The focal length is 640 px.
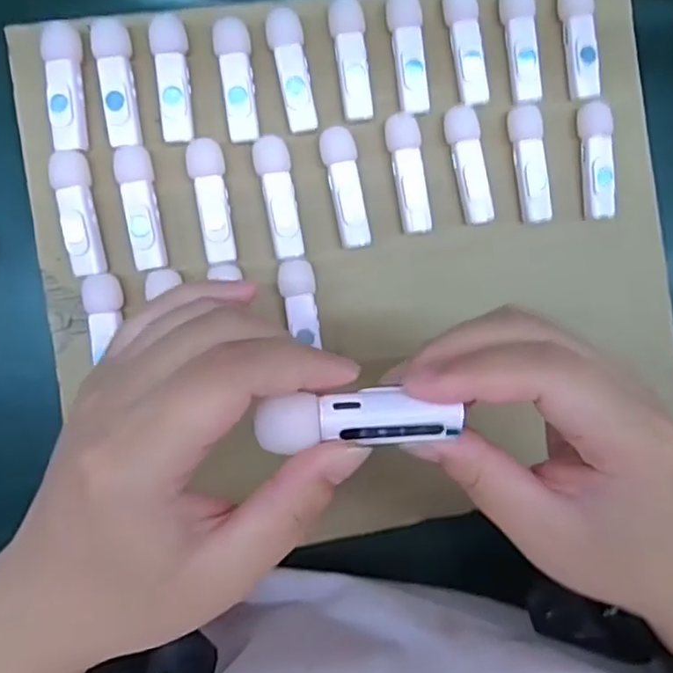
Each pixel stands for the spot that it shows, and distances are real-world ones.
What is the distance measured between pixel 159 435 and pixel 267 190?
0.196 m

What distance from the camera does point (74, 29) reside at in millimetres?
326

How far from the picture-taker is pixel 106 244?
34.4cm

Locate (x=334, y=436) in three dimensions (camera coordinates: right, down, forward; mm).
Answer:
(0, 31, 203)

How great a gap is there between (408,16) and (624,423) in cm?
25.3

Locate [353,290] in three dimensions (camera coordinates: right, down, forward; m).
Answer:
(0.009, -0.025, 0.349)

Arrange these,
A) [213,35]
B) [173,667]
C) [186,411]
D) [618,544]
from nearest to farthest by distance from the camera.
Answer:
[186,411] < [618,544] < [173,667] < [213,35]

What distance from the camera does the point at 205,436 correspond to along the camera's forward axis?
17.9 centimetres

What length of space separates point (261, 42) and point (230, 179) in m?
0.076

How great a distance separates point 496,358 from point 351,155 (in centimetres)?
18.7

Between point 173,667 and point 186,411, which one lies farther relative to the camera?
point 173,667

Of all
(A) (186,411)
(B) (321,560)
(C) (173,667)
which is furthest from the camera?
(B) (321,560)

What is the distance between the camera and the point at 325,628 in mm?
294

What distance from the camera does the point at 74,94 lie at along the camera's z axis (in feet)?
1.075

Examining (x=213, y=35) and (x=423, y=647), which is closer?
(x=423, y=647)

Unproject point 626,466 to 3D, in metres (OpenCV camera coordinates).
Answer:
(0.087, 0.039, 0.190)

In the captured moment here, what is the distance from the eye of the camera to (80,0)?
340 millimetres

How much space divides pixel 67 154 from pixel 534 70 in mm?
253

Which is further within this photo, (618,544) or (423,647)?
(423,647)

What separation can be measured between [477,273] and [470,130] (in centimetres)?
7.9

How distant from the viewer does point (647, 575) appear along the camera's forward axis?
209mm

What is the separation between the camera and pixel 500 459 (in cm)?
21.2

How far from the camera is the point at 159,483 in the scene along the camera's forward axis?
0.569ft
